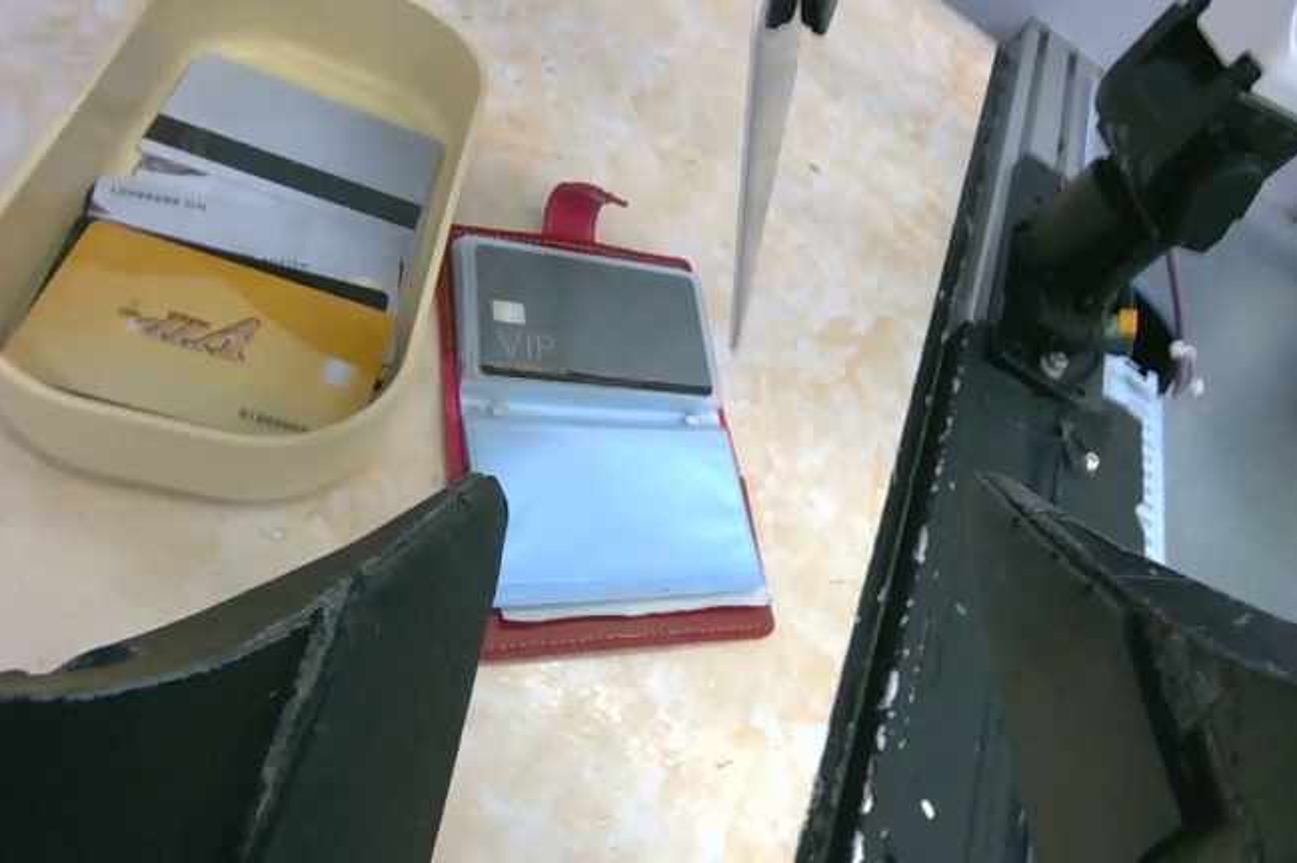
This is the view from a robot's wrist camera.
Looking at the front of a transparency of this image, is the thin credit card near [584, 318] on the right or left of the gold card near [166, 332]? Right.
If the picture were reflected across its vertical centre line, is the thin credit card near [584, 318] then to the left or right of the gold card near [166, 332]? Left.
